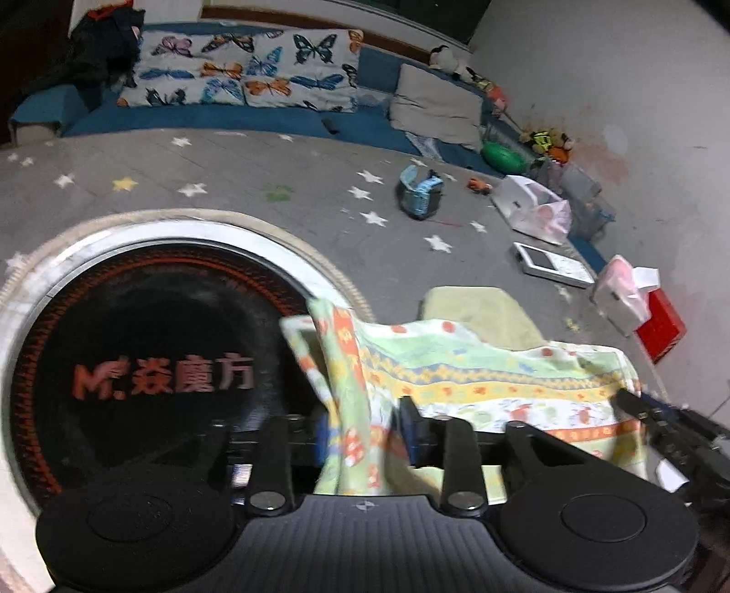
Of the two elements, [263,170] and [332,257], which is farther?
[263,170]

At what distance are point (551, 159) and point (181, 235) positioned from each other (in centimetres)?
185.6

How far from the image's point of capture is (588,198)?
1.362 m

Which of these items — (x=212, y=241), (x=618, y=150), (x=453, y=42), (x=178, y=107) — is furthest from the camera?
(x=453, y=42)

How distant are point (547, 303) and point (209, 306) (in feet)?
1.142

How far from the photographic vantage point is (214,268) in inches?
9.04

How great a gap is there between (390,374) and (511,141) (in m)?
2.099

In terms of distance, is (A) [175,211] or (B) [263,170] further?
(B) [263,170]

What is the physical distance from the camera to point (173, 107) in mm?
1047

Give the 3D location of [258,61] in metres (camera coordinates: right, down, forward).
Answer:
(-0.518, -1.243, 1.207)

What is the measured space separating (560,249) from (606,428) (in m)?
0.362

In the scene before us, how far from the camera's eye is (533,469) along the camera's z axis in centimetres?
6.8

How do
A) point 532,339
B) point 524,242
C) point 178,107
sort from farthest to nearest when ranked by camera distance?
point 178,107 > point 524,242 > point 532,339

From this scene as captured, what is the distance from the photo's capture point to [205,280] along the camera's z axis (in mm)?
221

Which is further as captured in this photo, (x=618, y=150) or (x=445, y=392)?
(x=618, y=150)

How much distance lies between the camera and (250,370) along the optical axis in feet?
0.635

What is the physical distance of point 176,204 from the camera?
9.93 inches

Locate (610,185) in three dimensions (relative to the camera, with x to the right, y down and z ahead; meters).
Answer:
(1.334, -0.744, 1.398)

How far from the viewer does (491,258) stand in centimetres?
36.9

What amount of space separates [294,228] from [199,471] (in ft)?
0.809

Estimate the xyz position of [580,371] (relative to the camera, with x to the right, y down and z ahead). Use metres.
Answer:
(0.182, 0.042, 0.247)

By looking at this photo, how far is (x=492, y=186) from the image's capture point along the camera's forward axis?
20.43 inches

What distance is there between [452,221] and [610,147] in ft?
5.847
